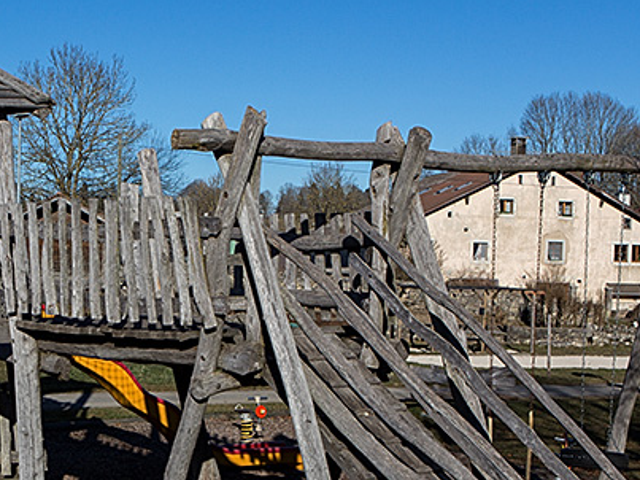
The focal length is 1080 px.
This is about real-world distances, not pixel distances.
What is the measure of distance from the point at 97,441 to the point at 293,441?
314cm

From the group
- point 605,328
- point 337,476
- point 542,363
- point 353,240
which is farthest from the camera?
point 605,328

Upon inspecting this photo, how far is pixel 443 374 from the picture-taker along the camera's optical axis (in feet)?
29.3

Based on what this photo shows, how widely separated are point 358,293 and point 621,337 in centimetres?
3654

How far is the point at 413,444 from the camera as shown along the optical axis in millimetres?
7138

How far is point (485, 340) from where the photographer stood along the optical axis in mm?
7884

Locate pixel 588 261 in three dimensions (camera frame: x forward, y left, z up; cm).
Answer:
(5506, -1312, -111)

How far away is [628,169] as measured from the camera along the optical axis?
9.58m

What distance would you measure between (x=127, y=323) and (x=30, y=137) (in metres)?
32.1

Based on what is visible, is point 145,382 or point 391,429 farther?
point 145,382

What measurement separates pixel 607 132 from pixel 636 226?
2300 centimetres

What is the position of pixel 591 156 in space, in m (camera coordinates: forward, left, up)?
(9.59, -2.29, 0.70)

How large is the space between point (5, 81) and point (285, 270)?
363cm

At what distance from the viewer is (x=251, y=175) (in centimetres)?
773

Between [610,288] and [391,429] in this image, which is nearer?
[391,429]

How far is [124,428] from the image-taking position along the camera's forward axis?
17.8 metres

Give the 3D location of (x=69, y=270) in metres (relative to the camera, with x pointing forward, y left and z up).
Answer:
(8.14, 1.91, -0.23)

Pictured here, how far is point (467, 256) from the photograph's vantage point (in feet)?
174

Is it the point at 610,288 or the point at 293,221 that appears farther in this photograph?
the point at 610,288

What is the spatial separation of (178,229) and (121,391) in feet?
11.5

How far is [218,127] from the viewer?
761cm

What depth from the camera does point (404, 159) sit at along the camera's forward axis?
853 cm

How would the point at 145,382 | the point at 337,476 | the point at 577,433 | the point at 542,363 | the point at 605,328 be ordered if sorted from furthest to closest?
the point at 605,328 > the point at 542,363 > the point at 145,382 > the point at 337,476 > the point at 577,433
